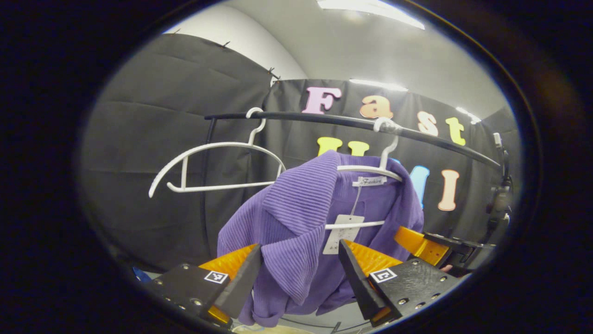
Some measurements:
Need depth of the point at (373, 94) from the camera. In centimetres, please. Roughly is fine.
90 cm.
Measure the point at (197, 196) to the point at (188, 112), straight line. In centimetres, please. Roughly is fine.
61 cm.
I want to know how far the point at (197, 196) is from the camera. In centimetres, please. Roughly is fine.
81 cm.
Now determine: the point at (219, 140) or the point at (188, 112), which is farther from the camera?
The point at (219, 140).
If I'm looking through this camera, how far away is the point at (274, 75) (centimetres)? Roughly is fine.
122 cm.
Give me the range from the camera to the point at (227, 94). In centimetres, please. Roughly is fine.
86 cm.
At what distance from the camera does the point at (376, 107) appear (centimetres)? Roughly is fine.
89 cm.
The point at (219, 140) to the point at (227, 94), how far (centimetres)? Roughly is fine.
40 cm.
